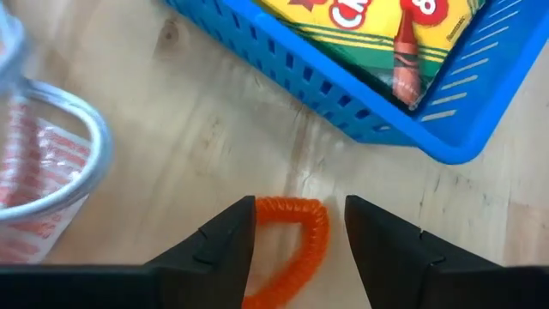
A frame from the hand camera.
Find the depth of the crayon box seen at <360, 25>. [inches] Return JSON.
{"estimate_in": 3.8}
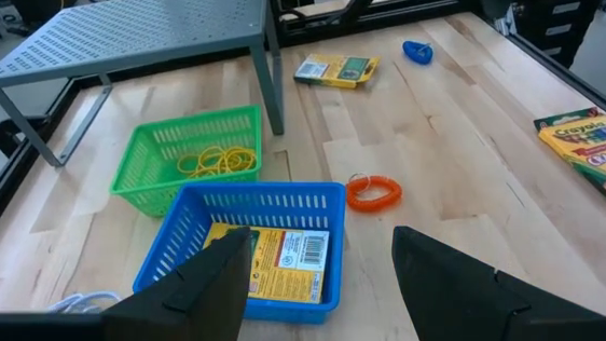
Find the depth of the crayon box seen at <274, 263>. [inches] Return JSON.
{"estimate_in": 11.8}
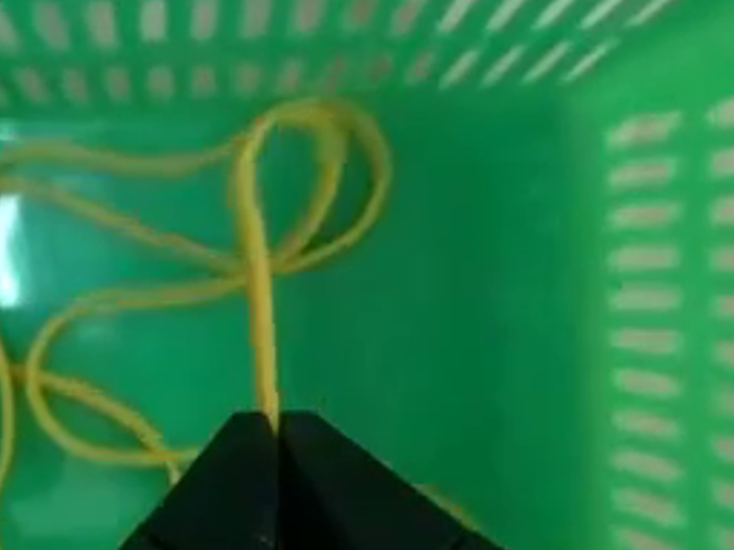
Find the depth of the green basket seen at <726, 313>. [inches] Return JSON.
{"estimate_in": 5.8}
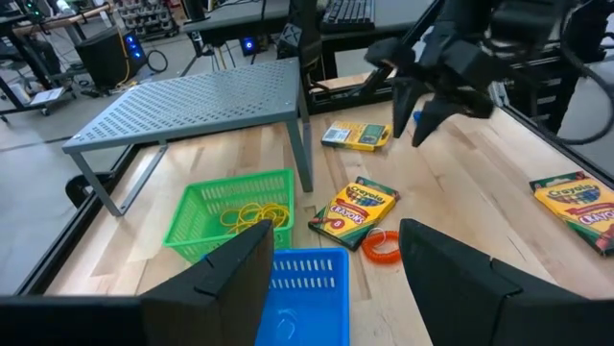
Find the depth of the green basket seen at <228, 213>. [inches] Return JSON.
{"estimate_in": 17.6}
